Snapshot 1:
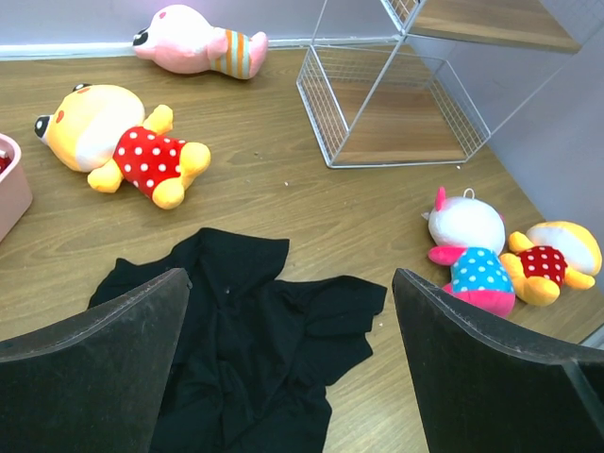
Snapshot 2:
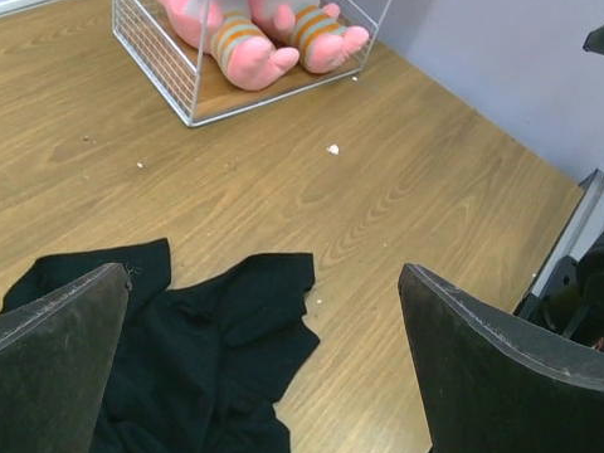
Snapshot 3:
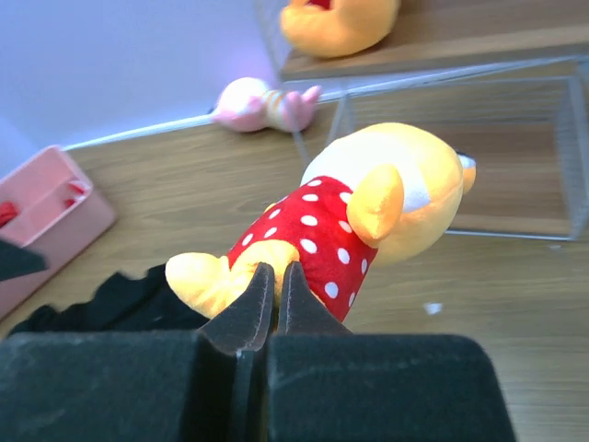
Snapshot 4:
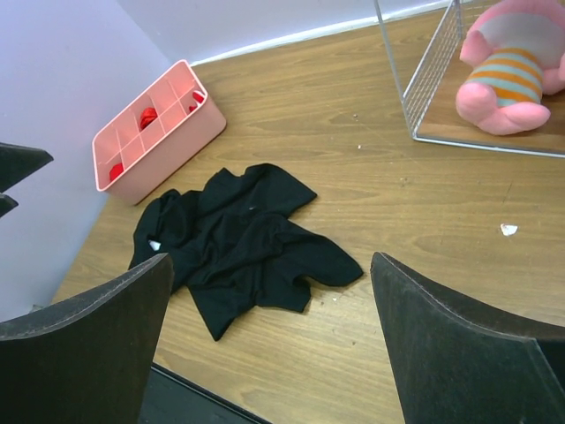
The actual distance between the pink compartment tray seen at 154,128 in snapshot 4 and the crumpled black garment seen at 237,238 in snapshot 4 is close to 37.9 centimeters.
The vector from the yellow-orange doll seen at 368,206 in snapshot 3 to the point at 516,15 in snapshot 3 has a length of 24.1 centimeters.
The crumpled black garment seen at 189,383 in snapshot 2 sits 38.2 centimeters from the camera.
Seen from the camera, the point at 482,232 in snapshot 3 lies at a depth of 45.2 centimeters.
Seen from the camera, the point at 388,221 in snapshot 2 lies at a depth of 59.0 centimeters.
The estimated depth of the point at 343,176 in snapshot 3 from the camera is 19.8 centimeters.
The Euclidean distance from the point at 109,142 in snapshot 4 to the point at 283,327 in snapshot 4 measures 65.0 centimeters.
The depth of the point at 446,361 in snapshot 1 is 9.5 centimeters.
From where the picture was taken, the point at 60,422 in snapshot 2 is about 10.5 centimeters away.
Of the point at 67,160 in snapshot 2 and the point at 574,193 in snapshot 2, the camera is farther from the point at 574,193 in snapshot 2.
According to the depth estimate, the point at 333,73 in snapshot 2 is 71.3 centimeters from the camera.
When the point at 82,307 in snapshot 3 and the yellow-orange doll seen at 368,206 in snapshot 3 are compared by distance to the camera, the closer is the yellow-orange doll seen at 368,206 in snapshot 3.
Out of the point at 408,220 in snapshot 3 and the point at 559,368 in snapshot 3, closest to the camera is the point at 408,220 in snapshot 3.
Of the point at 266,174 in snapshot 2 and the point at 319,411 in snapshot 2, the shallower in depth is the point at 319,411 in snapshot 2.
